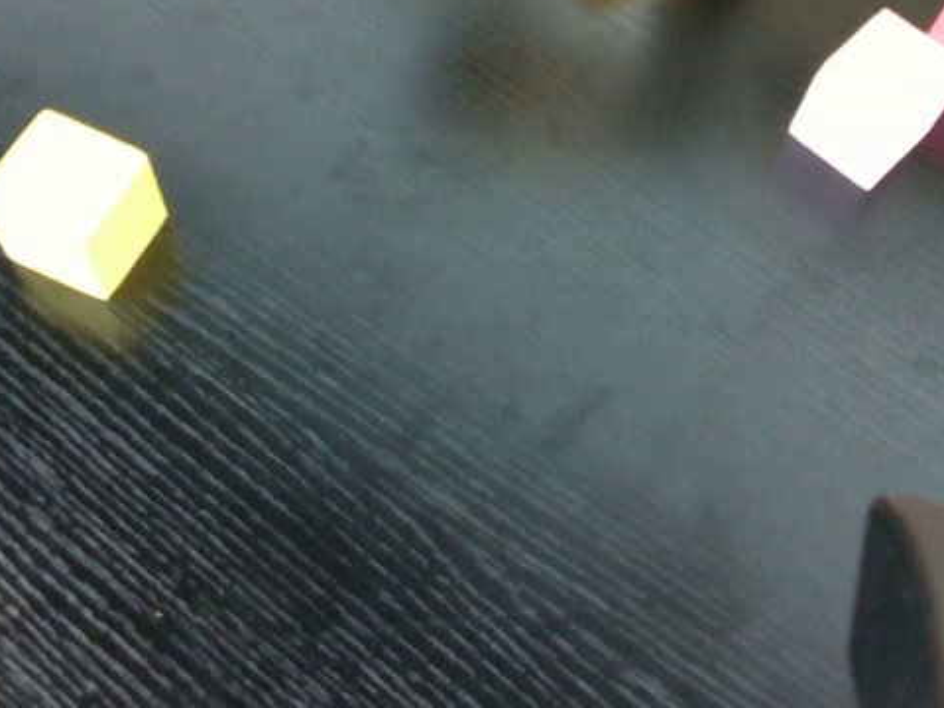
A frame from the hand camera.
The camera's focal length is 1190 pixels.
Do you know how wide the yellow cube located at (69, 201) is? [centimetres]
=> Maybe 4.9 cm.
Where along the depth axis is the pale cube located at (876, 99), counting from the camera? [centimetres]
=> The pale cube located at (876, 99) sits about 37.6 cm away.
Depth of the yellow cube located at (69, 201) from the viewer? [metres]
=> Around 0.338 m.
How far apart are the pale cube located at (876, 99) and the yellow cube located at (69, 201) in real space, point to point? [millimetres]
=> ~246 mm
